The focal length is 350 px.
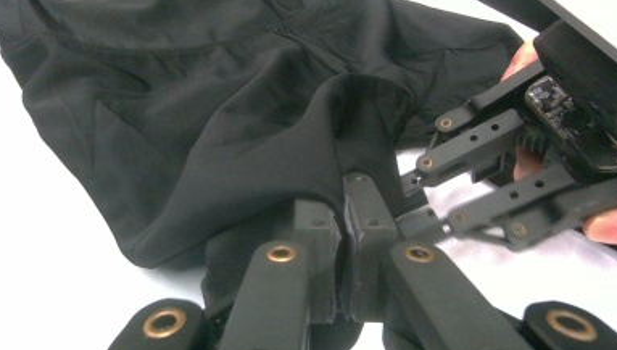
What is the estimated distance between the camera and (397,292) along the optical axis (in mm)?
66

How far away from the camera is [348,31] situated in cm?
31.2

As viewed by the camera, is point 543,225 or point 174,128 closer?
point 543,225

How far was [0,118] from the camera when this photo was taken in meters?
0.176

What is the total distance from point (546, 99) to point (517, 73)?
0.021 metres

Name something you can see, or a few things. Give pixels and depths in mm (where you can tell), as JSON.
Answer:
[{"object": "white worktop", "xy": [28, 250], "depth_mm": 142}, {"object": "black garment", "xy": [197, 121]}]

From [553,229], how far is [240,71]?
0.195 meters

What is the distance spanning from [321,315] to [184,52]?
0.216 m

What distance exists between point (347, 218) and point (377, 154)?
7.7 centimetres

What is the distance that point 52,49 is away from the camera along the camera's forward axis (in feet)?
0.599

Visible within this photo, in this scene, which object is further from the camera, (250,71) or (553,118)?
(250,71)

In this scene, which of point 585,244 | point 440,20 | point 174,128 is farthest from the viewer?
point 440,20

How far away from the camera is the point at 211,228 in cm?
12.1

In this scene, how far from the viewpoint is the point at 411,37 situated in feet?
1.069

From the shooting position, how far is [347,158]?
14.7 centimetres

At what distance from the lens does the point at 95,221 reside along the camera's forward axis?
6.18 inches

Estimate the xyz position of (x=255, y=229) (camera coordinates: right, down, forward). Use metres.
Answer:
(-0.017, 0.018, 0.113)

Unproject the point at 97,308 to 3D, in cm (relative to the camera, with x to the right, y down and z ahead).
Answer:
(-8.5, 5.4, 13.6)
